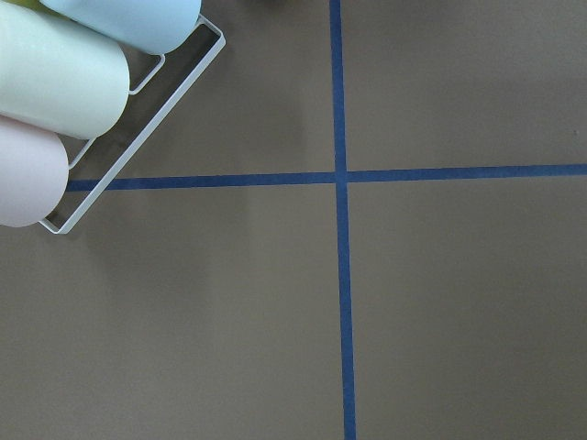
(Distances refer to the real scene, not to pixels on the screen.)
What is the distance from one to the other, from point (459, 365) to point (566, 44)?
29.7 cm

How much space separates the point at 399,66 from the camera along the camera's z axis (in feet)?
1.24

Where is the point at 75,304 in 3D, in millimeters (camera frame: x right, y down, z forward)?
(-191, 72, 373)

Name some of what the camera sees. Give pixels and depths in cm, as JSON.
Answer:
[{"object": "cup rack", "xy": [145, 134], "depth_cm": 37.5}]

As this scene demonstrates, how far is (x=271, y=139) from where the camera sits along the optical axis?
376mm

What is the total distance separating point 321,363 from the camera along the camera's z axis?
1.202ft

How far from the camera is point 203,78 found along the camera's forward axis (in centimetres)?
38.0

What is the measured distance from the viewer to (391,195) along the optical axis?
372 mm

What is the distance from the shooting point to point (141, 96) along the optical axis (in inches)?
14.90

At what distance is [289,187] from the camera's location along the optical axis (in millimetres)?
374

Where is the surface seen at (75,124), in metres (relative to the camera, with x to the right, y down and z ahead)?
(-0.140, -0.063, 0.274)

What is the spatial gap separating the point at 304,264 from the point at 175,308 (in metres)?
0.12

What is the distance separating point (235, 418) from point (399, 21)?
37.6cm

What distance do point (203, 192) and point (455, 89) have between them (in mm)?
240

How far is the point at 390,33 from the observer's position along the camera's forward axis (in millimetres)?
379
